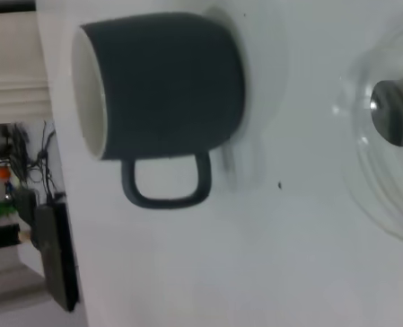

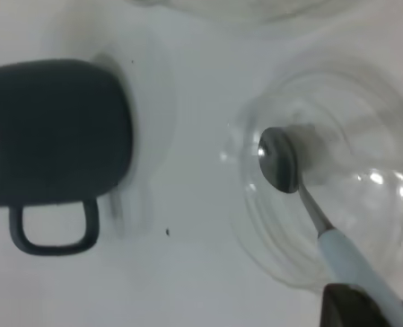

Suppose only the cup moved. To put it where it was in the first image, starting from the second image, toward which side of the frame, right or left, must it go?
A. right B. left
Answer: A. right
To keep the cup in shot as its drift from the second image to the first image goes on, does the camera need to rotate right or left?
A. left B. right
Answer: B. right
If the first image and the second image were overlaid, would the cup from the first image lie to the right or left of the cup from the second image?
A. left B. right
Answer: B. right
